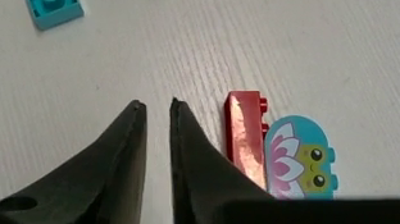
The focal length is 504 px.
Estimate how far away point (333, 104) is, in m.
0.337
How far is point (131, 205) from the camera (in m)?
0.120
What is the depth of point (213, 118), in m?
0.334
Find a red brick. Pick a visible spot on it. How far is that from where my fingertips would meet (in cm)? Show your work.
Where the fingertips would meet: at (158, 113), depth ≈ 14.9 cm
Red brick: at (246, 133), depth ≈ 30.0 cm
Forward = object depth - fingertip depth = 30.0 - 14.9 = 15.1 cm
Right of the fingertips ≈ 4.6 cm
Down from the fingertips ≈ 2.9 cm
Total distance = √(forward² + right² + down²) = √(15.1² + 4.6² + 2.9²) = 16.0 cm
